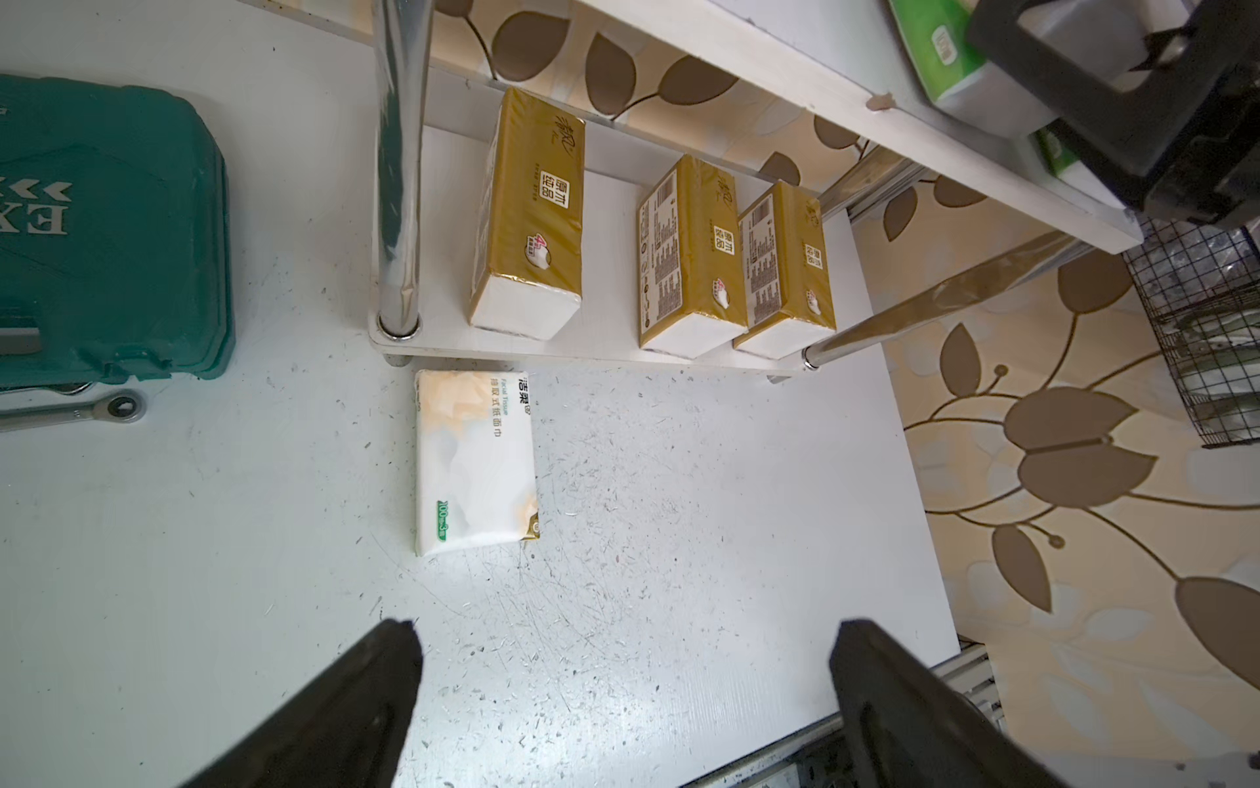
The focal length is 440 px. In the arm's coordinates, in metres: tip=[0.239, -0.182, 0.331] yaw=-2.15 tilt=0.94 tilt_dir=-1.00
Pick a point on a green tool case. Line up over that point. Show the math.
Green tool case: at (115, 283)
Spot straight below the gripper: (437, 590)
Offset right in the image ≈ -0.216 m
Offset up in the image ≈ 0.171 m
Image right, in the arm's axes = (cos(yaw), sin(yaw)) = (cos(-2.15), sin(-2.15)) = (-0.547, -0.837)
Image up, in the arm's axes = (-sin(yaw), cos(yaw)) = (0.837, -0.547)
Move = offset right × image right + offset up × image up = -0.216 × (-0.547, -0.837) + 0.171 × (0.837, -0.547) = (0.261, 0.087) m
Goal = tip + move = (0.239, -0.182) + (0.261, 0.087) = (0.500, -0.095) m
Length of the move = √(0.261² + 0.087²) = 0.275 m
Already lined up (within 0.02 m)? 0.275 ≥ 0.02, so no
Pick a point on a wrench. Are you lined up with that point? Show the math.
Wrench: at (120, 408)
Spot straight below the gripper: (437, 590)
Offset right in the image ≈ -0.216 m
Offset up in the image ≈ 0.112 m
Image right, in the arm's axes = (cos(yaw), sin(yaw)) = (cos(-2.15), sin(-2.15)) = (-0.547, -0.837)
Image up, in the arm's axes = (-sin(yaw), cos(yaw)) = (0.837, -0.547)
Move = offset right × image right + offset up × image up = -0.216 × (-0.547, -0.837) + 0.112 × (0.837, -0.547) = (0.212, 0.120) m
Goal = tip + move = (0.239, -0.182) + (0.212, 0.120) = (0.451, -0.062) m
Length of the move = √(0.212² + 0.120²) = 0.244 m
Lined up (within 0.02 m)? 0.244 ≥ 0.02, so no
